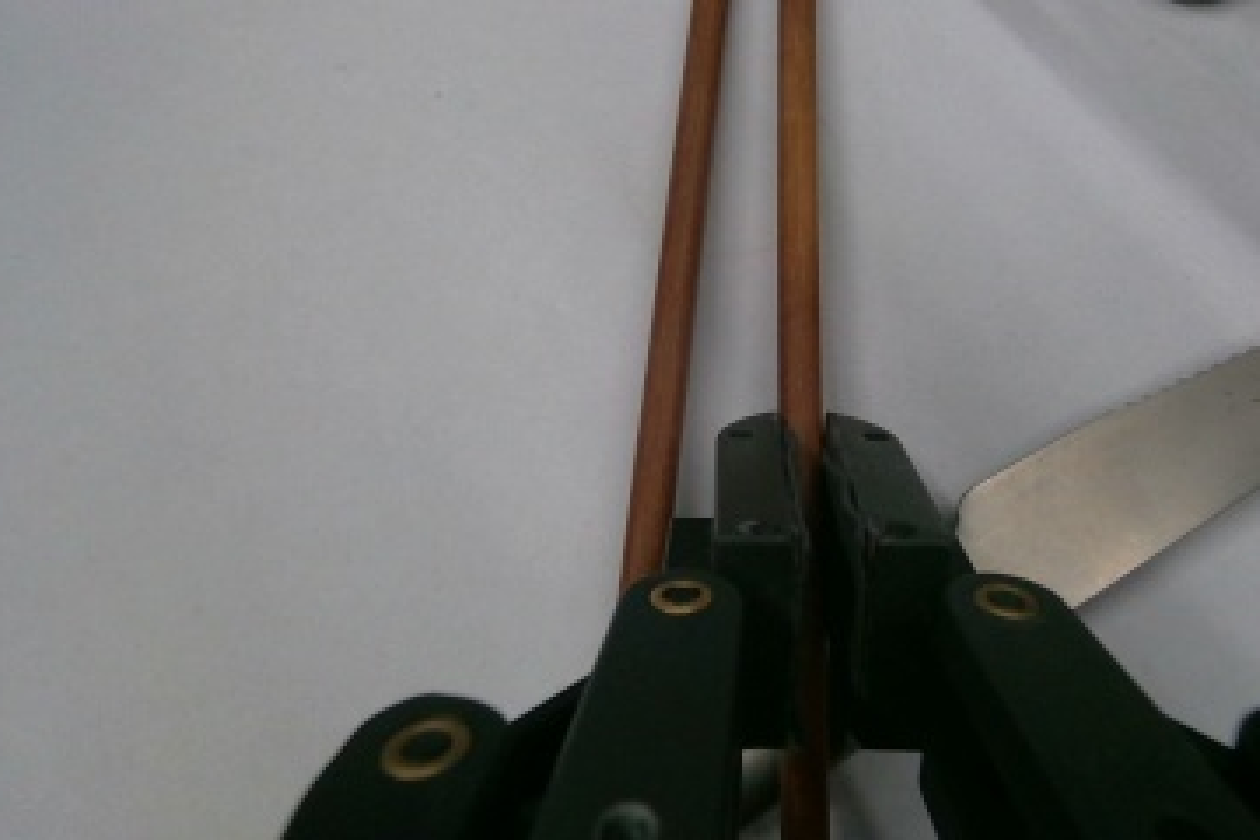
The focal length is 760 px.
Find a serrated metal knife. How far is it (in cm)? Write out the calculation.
Position in the image: (1205, 435)
Opposite edges: (1191, 378), (1253, 488)
Size in pixels = √((1253 − 1191)² + (488 − 378)²) = 126 px
Physical size ≈ 1.8 cm
Depth = focal length × physical size ÷ size in pixels = 760 × 1.8 ÷ 126 = 10.9 cm
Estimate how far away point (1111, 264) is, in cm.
12.5
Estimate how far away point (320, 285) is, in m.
0.131
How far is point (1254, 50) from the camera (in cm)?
14.0
